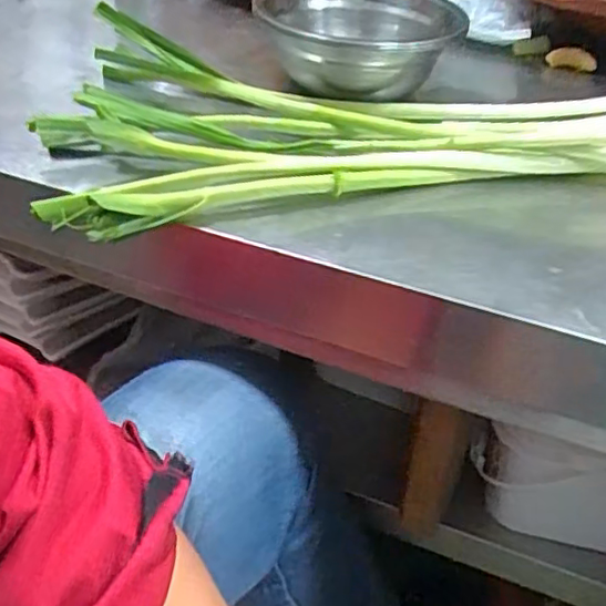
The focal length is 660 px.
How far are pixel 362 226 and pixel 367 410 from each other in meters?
0.383

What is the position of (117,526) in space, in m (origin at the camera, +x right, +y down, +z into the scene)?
(-0.087, 0.105, 0.318)

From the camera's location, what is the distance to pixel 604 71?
0.617 m

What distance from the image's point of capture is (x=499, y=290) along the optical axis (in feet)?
1.119

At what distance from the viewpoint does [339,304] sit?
362 mm

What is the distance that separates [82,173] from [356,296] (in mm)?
198

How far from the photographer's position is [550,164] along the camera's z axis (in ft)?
1.444

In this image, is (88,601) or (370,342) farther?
(370,342)

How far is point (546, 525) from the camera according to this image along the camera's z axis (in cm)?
55.1

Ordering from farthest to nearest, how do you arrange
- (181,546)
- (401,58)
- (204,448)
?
(401,58) > (204,448) > (181,546)

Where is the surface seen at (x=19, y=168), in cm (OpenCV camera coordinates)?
(-17.6, -8.3, 41.4)

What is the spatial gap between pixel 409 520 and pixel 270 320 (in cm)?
28.2

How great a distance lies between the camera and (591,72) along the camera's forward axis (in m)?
0.622

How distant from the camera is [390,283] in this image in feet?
1.121

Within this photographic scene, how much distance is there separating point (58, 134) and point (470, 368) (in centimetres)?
29.3

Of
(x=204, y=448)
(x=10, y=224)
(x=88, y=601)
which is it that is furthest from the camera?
(x=10, y=224)

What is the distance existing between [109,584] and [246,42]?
1.703 feet

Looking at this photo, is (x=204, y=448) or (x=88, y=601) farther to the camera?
(x=204, y=448)

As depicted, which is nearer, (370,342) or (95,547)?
(95,547)

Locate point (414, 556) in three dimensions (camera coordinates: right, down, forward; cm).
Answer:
(11.7, 26.4, 69.5)

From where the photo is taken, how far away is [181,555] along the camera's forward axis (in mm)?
345

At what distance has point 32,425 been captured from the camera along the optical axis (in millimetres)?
303
